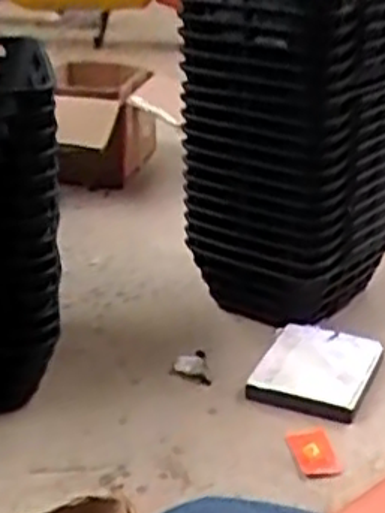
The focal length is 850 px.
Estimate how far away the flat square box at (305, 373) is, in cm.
124.2
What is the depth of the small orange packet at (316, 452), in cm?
107.9
